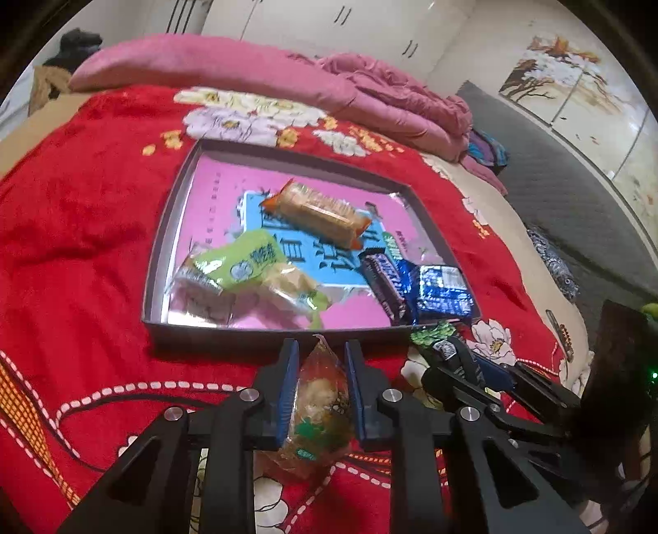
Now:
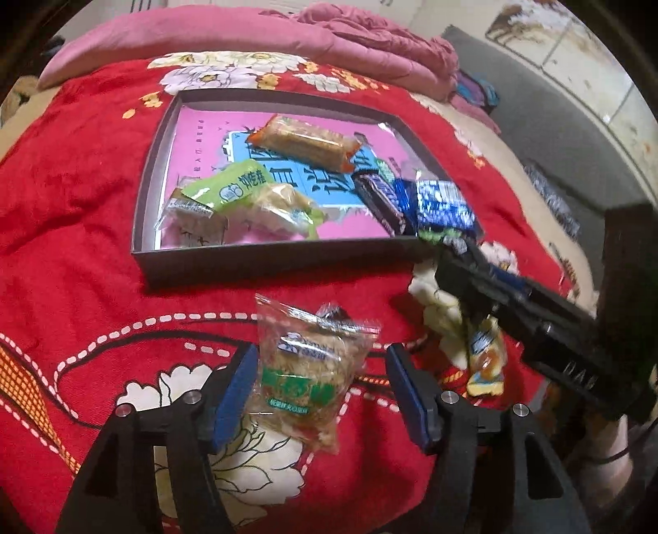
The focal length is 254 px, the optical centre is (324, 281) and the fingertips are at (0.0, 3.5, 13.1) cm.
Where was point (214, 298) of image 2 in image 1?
[218, 371]
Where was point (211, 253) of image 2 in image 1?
[220, 333]
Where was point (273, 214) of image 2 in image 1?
[280, 297]
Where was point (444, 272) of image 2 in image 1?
[431, 375]
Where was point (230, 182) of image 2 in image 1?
[241, 258]
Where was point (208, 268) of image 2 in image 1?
[214, 343]
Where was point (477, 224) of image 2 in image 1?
[475, 307]
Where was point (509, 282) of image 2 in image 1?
[494, 378]
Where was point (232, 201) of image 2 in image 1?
[242, 281]
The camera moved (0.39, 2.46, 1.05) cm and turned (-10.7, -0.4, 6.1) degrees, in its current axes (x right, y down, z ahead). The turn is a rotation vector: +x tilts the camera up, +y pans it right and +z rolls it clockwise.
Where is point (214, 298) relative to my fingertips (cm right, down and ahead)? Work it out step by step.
In image 1: (218, 371)
Lens distortion: too large to triangulate
Depth by eye ≈ 13.6 cm
Right of the camera ≈ -6.3 cm
Down from the camera ≈ 0.9 cm
From the fingertips = (right, down, depth) - fingertips = (-6.3, 0.9, 13.6) - (0.0, 3.5, 13.1) = (-6.3, -2.6, 0.5) cm
Would closing now pinch that exact spot? no
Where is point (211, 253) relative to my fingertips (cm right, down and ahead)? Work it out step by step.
In image 1: (220, 333)
Lens distortion: too large to triangulate
Depth by eye ≈ 12.3 cm
Right of the camera ≈ -5.9 cm
Down from the camera ≈ -1.5 cm
From the fingertips = (right, down, depth) - fingertips = (-5.9, -1.5, 12.3) - (0.0, 3.5, 13.1) = (-5.9, -5.0, -0.8) cm
Would closing now pinch that exact spot? no
